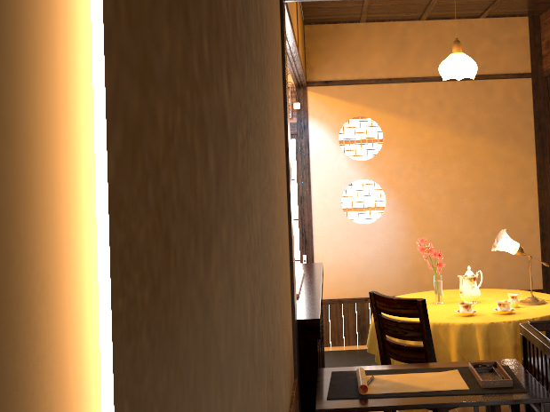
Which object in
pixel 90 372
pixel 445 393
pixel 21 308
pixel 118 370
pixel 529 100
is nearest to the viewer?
pixel 21 308

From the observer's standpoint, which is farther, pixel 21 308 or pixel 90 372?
pixel 90 372

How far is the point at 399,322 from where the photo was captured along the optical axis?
4.25 meters

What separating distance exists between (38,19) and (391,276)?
689 cm

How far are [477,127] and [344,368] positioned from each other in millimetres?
4351

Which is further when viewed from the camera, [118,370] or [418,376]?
[418,376]

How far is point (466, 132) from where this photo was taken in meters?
7.30

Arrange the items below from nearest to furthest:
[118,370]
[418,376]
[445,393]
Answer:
1. [118,370]
2. [445,393]
3. [418,376]

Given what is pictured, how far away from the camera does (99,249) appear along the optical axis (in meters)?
3.69

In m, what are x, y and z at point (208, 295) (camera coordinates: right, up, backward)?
(-0.10, -0.13, -1.19)

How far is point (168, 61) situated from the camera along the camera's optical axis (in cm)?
93

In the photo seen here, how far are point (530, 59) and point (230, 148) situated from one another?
6380 mm

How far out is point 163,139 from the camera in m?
0.90

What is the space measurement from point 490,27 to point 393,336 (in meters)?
4.02

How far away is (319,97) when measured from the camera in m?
7.38

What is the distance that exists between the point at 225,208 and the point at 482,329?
3.64 metres

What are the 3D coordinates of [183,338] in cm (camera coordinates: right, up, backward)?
(-11, -16, -99)

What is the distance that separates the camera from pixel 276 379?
8.13ft

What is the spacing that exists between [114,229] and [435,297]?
16.3 feet

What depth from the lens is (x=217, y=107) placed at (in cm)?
134

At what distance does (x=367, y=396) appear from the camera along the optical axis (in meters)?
3.07

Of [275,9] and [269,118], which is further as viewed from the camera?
[275,9]

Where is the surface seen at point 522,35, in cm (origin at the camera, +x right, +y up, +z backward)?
(235, 162, -723)
